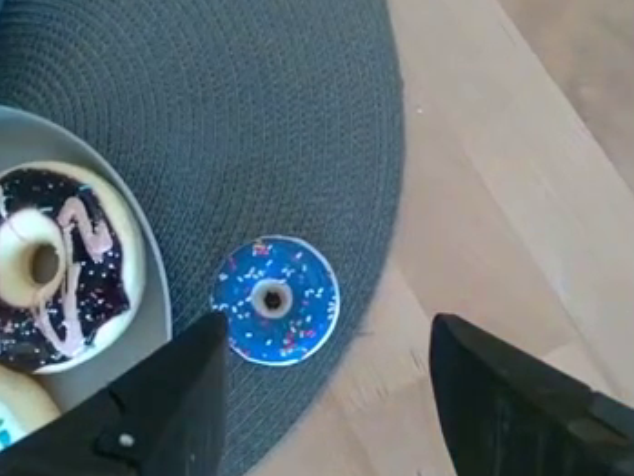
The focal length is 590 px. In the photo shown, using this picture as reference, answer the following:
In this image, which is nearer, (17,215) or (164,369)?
(164,369)

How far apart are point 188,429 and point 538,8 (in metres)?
0.244

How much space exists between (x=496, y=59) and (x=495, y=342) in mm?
187

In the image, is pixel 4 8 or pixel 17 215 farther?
pixel 4 8

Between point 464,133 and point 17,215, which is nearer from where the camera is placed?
point 17,215

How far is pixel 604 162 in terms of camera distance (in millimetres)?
241

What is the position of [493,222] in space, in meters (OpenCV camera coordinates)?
(0.070, -0.006, 0.240)

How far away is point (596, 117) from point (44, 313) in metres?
0.229

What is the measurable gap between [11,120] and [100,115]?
1.46 inches

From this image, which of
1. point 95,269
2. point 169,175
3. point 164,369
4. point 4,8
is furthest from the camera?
point 4,8

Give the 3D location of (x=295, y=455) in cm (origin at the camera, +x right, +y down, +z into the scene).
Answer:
(-0.9, 8.6, 23.0)

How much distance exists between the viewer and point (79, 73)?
264 millimetres

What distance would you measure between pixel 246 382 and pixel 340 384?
0.124ft

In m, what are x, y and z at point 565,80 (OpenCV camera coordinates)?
(0.101, -0.064, 0.248)

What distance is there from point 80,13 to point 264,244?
0.147 metres

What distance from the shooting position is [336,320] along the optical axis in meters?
0.236

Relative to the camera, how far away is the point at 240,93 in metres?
0.257

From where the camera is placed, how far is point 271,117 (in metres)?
0.254

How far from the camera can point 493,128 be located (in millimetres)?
247

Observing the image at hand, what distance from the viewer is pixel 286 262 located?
22.2 cm

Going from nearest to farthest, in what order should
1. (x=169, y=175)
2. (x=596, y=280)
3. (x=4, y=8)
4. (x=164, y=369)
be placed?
1. (x=164, y=369)
2. (x=596, y=280)
3. (x=169, y=175)
4. (x=4, y=8)

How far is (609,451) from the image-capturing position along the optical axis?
0.063 m

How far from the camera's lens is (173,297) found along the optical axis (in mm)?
244
